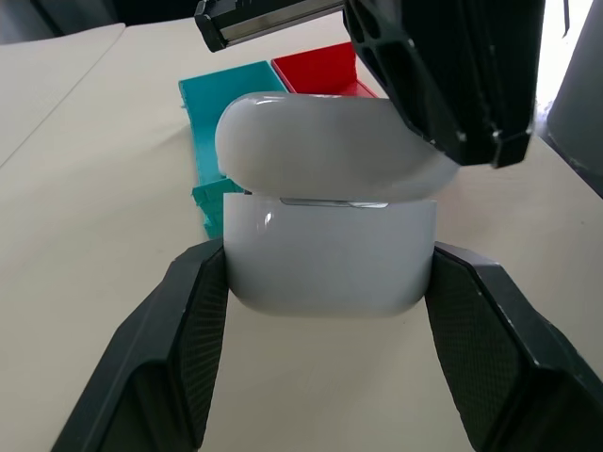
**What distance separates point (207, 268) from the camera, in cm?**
7.9

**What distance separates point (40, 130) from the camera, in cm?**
41.1

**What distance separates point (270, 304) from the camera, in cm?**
8.5

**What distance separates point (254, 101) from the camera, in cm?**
7.7

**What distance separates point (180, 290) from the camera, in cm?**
6.9

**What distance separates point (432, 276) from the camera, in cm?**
8.9

